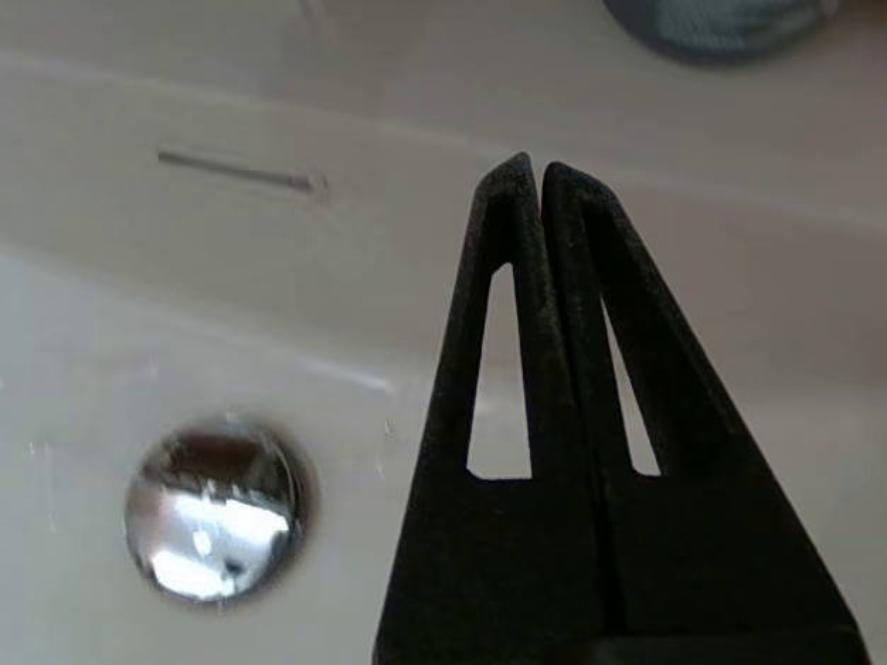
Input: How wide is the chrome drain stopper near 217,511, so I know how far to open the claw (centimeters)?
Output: 6.7 cm
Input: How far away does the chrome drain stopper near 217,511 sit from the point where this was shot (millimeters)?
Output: 336 mm
